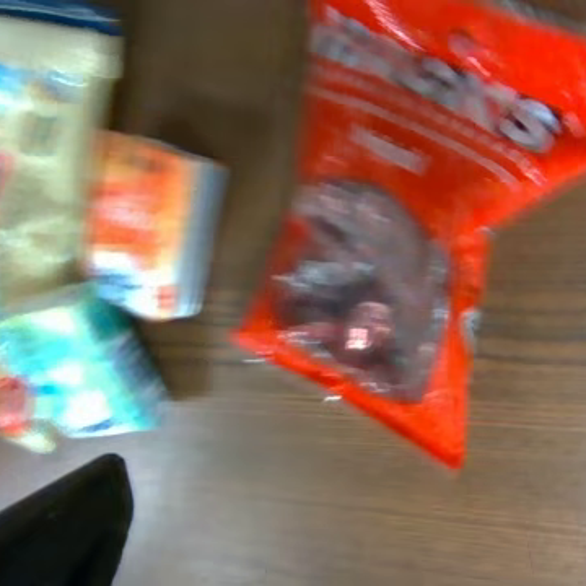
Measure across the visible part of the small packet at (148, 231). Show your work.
Actual size: about 7.6 cm
Endpoints: (132, 312), (166, 146)
Size in the image = sqrt((166 - 132)^2 + (312 - 146)^2) = 169 px
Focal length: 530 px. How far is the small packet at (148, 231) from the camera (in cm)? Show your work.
Distance from the camera = focal length * actual size / size in the image = 530 * 7.6 / 169 = 23.8 cm
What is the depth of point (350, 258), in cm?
19.4
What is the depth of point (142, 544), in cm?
29.5
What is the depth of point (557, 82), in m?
0.16
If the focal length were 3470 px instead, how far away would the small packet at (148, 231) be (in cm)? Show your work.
Distance from the camera = focal length * actual size / size in the image = 3470 * 7.6 / 169 = 156.0 cm
